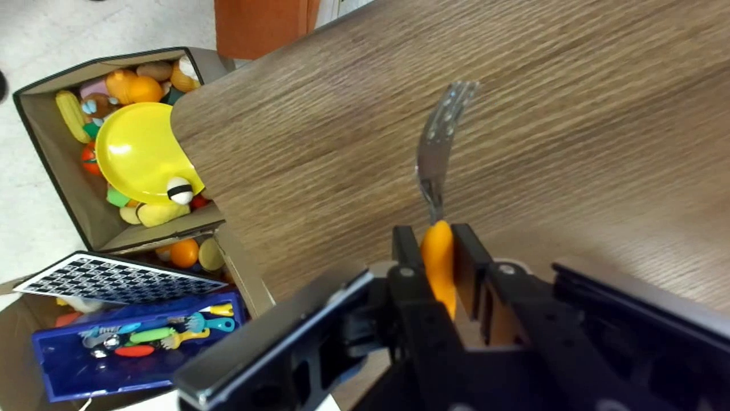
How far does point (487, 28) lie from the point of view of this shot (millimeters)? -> 220 mm.
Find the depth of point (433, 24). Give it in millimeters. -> 218 mm.
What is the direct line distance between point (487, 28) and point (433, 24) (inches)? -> 1.1 in.
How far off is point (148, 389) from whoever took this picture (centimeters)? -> 79.9 cm.
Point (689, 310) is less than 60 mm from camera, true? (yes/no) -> No.
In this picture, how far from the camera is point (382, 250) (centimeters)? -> 25.6 cm.
